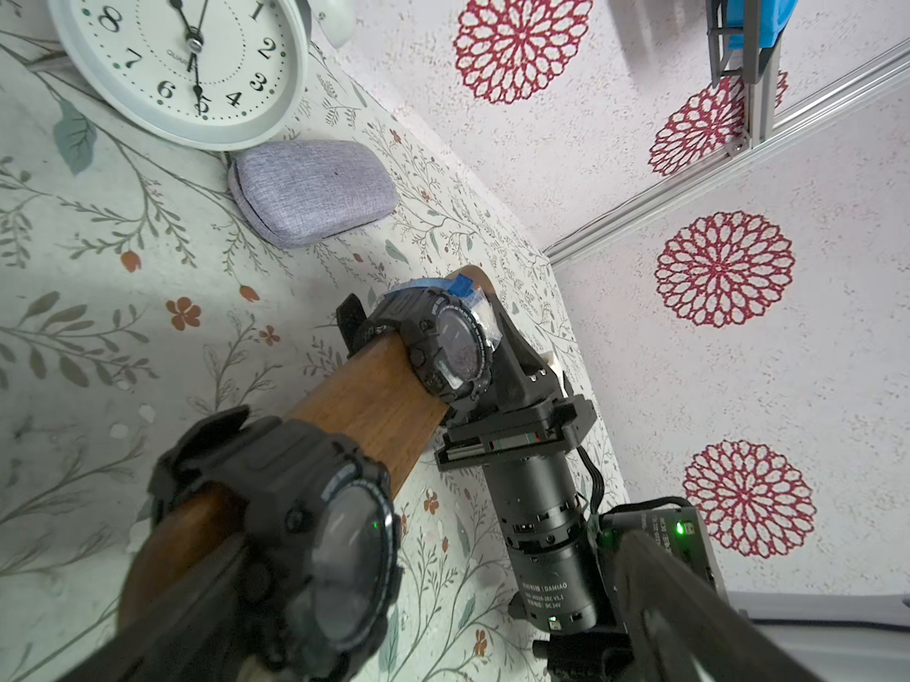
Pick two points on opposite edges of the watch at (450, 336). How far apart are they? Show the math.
Actual span ≈ 6.2 cm
Edges: (380, 300), (491, 358)
Span in pixels = √((491 - 380)² + (358 - 300)²) = 125 px
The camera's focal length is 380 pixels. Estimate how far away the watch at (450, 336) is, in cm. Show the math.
Distance from the camera = focal length × actual span / span in pixels = 380 × 6.2 / 125 = 18.8 cm
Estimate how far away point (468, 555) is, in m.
0.273
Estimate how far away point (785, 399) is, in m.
0.638
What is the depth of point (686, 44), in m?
0.512
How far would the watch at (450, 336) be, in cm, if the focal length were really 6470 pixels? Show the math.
Distance from the camera = focal length × actual span / span in pixels = 6470 × 6.2 / 125 = 320.9 cm
